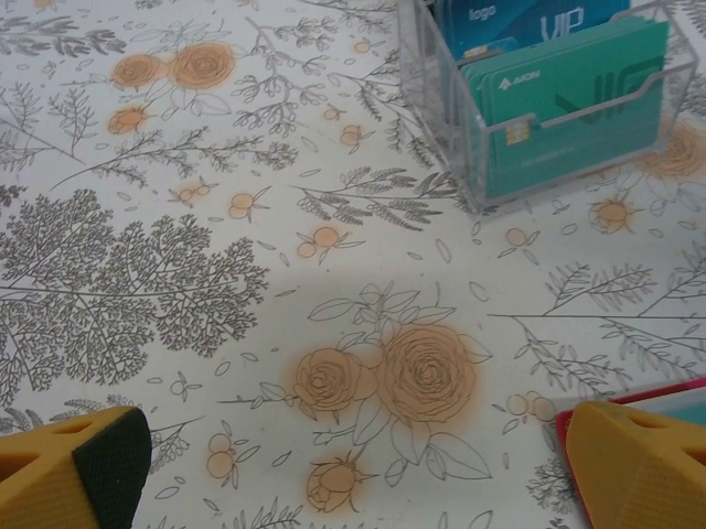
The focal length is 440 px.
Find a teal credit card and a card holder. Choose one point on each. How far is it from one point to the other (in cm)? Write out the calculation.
Teal credit card: pixel (565, 76), depth: about 18.4 cm
Card holder: pixel (435, 87), depth: about 20.3 cm
Gap in the image plane: about 5.2 cm
Depth gap = 20.3 - 18.4 = 1.9 cm
Total distance = sqrt(gap in the image plane^2 + depth gap^2) = sqrt(5.2^2 + 1.9^2) = 5.5 cm
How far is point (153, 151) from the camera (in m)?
0.237
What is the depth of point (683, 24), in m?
0.256
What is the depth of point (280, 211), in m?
0.217
